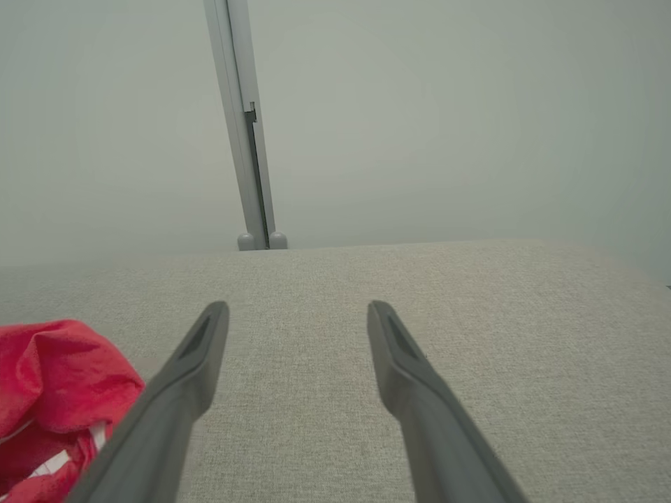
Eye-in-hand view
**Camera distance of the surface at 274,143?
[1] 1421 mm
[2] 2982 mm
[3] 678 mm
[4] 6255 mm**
3

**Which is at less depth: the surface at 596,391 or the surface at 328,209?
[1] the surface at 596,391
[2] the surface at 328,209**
1

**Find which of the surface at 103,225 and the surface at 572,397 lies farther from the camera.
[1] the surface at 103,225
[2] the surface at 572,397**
1

